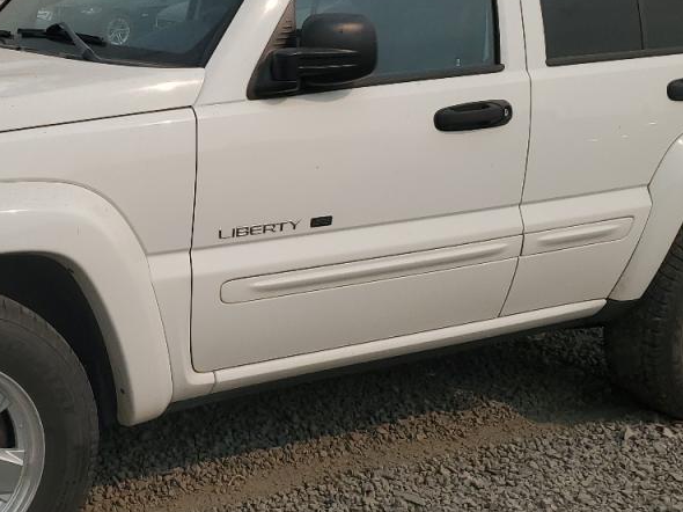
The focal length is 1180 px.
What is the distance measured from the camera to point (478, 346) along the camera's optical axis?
3799 millimetres

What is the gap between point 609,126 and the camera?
12.4 feet

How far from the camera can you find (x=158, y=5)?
10.9 ft

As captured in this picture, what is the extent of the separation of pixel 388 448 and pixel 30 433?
4.91ft

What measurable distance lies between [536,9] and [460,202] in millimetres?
648

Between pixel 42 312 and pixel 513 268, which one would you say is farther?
pixel 513 268

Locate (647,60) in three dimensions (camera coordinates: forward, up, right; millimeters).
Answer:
(3881, 622, 962)

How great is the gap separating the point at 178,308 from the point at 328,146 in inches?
23.2

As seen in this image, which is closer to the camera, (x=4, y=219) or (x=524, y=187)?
(x=4, y=219)

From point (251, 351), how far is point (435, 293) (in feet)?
2.04

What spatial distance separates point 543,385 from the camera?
465 cm

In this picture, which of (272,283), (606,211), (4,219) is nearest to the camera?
(4,219)

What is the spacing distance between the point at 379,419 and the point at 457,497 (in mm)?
593

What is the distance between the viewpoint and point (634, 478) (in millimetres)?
3918

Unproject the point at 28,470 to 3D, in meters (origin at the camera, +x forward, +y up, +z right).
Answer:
(2.83, -0.53, -0.76)

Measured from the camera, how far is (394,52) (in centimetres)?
336

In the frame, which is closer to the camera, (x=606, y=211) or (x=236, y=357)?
(x=236, y=357)

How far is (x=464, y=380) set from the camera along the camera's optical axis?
462 cm

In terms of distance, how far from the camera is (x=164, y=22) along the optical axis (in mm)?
3233

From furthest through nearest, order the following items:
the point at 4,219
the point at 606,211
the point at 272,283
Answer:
1. the point at 606,211
2. the point at 272,283
3. the point at 4,219

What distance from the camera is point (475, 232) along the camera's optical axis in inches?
139

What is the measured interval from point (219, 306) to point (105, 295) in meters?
0.35

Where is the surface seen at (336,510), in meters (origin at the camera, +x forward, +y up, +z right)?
(3.54, -0.75, -0.02)
